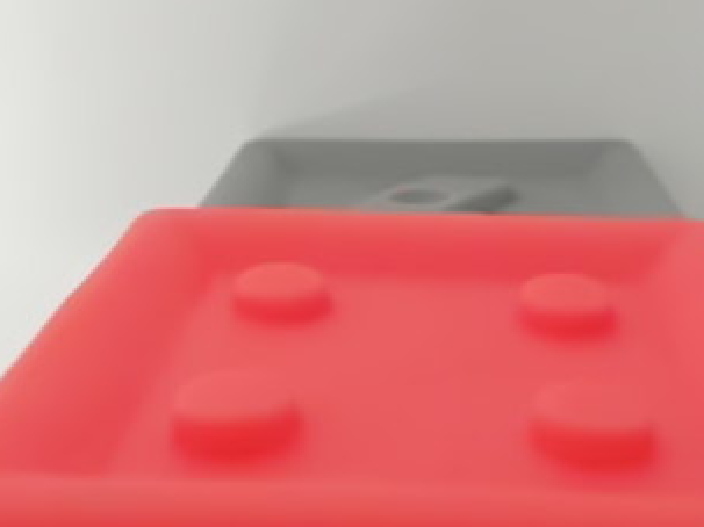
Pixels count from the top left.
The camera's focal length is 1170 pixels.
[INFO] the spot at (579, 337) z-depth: 8.5 centimeters.
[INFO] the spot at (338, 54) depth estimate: 16.2 centimeters.
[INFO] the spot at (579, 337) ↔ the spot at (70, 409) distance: 3.6 centimeters.
